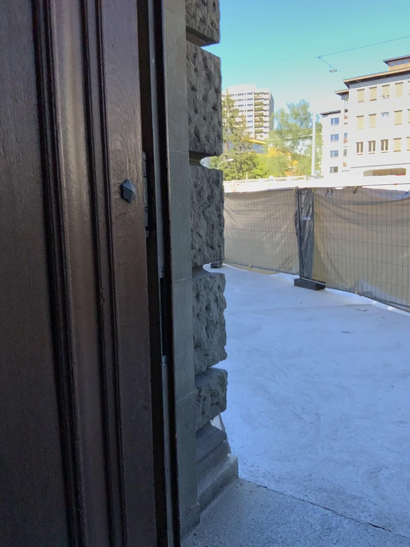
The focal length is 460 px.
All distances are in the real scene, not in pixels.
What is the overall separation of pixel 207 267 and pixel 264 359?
109 inches

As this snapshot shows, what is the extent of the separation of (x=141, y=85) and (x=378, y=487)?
2.22 m

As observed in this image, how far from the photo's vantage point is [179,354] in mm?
1843

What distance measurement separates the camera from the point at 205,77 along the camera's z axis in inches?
80.4

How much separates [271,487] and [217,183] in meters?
1.56

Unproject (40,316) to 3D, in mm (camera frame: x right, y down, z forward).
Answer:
(-380, 102, 1055)

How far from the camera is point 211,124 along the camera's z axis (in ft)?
6.72

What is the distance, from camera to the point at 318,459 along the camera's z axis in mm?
2635

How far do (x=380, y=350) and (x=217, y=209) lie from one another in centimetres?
343

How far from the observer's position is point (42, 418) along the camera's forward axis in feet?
3.54

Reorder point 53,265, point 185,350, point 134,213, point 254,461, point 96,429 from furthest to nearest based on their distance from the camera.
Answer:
point 254,461 → point 185,350 → point 134,213 → point 96,429 → point 53,265

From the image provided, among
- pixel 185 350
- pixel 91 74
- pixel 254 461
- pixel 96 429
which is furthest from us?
pixel 254 461

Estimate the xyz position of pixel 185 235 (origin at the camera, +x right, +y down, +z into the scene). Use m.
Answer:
(-0.08, -0.15, 1.93)

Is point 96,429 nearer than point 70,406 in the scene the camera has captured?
No

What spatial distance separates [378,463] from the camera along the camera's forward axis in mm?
2596

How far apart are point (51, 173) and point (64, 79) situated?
22cm

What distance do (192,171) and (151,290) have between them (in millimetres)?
808

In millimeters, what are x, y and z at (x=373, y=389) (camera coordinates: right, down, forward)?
(1388, 967, 3793)

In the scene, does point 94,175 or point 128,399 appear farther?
point 128,399

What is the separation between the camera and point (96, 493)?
4.05 feet

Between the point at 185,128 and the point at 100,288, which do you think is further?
the point at 185,128

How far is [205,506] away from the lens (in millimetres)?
2180

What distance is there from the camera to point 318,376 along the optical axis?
412 cm
